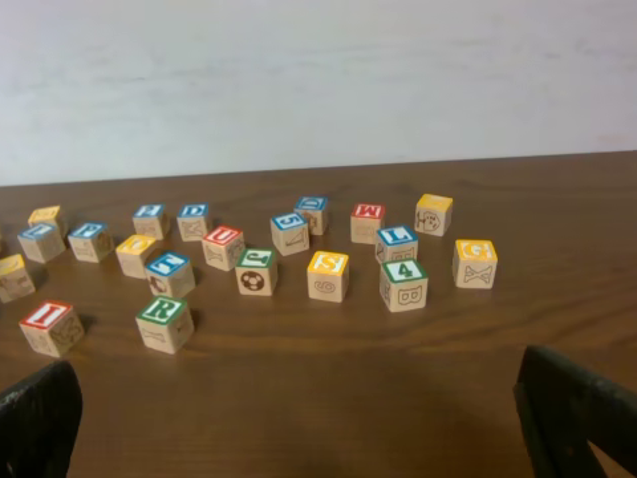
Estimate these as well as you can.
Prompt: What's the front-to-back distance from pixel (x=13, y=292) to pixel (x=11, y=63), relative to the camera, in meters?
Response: 0.151 metres.

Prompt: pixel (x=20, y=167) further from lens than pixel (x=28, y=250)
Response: Yes.

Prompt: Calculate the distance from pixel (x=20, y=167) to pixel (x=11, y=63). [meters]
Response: 0.154 metres.

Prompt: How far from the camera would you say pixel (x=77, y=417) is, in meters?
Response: 0.089 metres.

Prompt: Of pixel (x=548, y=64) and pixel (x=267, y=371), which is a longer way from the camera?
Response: Pixel (x=548, y=64).

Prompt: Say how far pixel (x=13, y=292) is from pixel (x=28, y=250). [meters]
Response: 0.067 metres.

